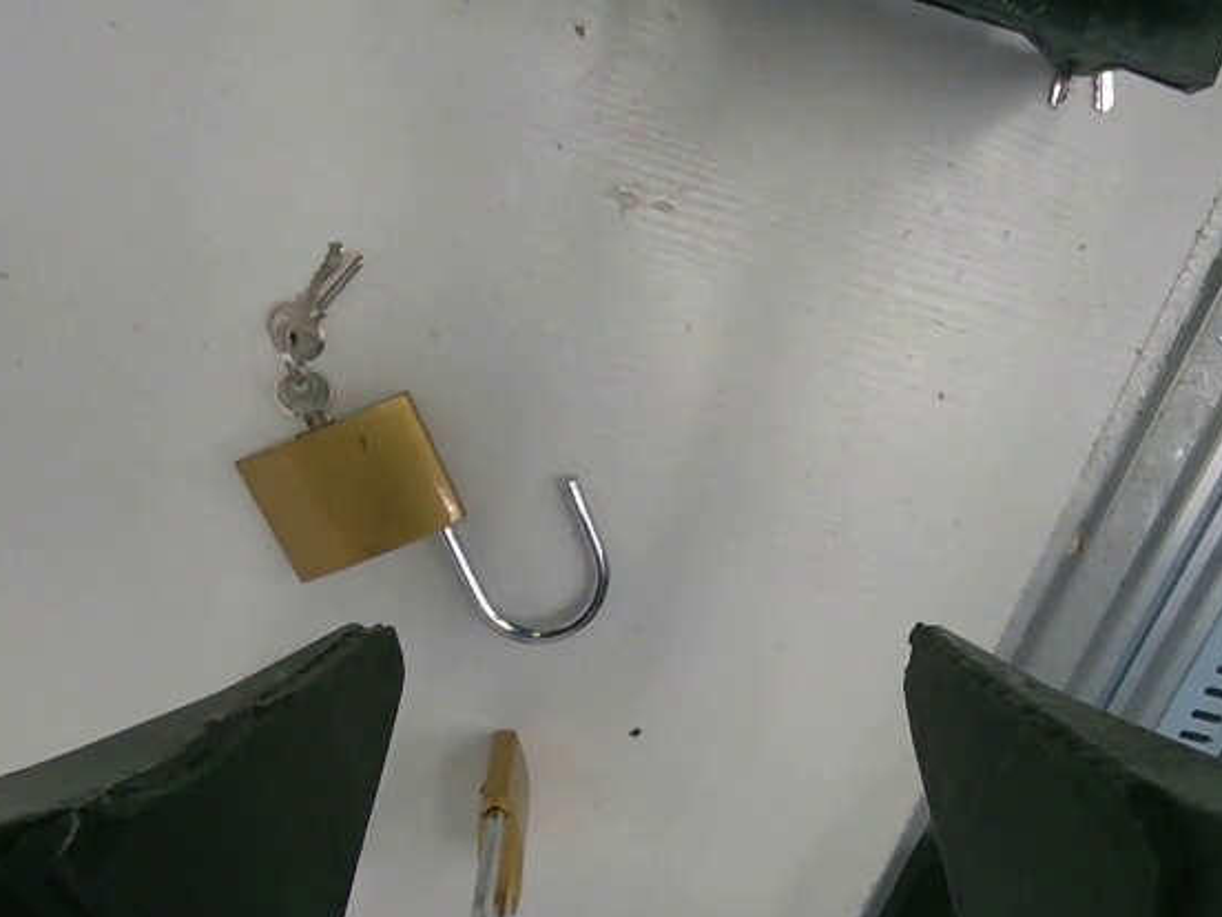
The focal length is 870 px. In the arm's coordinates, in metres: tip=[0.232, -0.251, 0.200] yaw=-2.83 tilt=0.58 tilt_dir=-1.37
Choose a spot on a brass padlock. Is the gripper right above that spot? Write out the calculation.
Brass padlock: pixel (353, 488)
Where the gripper would land: (619, 443)
Error right in the picture ≈ -0.095 m
Error up in the picture ≈ -0.012 m
Picture right, in the arm's axes = (cos(yaw), sin(yaw)) = (cos(-2.83), sin(-2.83)) = (-0.952, -0.307)
Picture up, in the arm's axes = (-sin(yaw), cos(yaw)) = (0.307, -0.952)
Move = error right * picture right + error up * picture up = -0.095 * (-0.952, -0.307) + (-0.012) * (0.307, -0.952) = (0.087, 0.041) m
Target = tip + move = (0.232, -0.251) + (0.087, 0.041) = (0.319, -0.210) m
Distance to move = sqrt(0.087^2 + 0.041^2) = 0.096 m
Lined up (within 0.02 m)? 0.096 >= 0.02, so no
